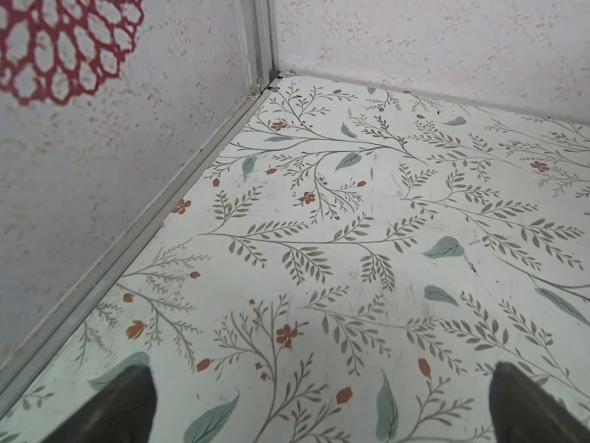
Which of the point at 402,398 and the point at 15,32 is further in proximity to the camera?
the point at 15,32

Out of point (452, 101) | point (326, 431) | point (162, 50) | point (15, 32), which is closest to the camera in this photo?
point (326, 431)

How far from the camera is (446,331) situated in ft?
0.73

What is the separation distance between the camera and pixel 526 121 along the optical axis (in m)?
0.35

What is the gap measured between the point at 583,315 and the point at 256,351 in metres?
0.21

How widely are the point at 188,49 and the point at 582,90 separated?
1.419 ft

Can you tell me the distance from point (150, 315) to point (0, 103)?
154 millimetres

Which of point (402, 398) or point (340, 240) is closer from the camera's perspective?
point (402, 398)

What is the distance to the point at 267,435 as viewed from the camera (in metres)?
0.20

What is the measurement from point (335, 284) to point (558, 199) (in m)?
0.20

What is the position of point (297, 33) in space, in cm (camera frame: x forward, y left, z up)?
(44.8, -0.4, 23.4)

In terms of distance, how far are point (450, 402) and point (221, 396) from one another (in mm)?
127

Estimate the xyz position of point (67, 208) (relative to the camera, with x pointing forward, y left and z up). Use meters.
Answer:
(0.297, 0.174, 0.012)

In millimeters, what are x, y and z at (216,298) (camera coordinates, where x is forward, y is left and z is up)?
(254, 52, -47)

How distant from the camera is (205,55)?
389mm

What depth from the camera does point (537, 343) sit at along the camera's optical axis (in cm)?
21.2

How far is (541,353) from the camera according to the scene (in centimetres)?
20.8

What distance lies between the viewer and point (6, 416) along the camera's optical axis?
0.720 ft

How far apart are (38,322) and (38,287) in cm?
2.7

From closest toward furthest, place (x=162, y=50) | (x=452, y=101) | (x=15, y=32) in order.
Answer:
(x=15, y=32), (x=162, y=50), (x=452, y=101)

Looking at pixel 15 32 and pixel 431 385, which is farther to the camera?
pixel 15 32

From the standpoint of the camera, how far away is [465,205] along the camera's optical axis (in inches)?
11.17

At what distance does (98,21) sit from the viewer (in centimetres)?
27.1
